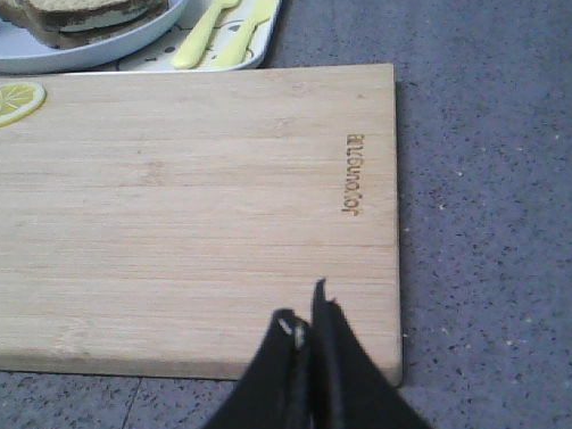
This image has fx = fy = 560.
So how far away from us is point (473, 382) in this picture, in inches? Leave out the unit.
9.1
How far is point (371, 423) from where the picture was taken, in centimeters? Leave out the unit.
7.3
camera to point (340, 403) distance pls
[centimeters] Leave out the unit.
7.9
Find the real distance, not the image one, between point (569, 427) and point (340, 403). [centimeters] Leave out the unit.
17.7
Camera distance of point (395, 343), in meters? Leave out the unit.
0.233
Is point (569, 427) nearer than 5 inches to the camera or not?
No.
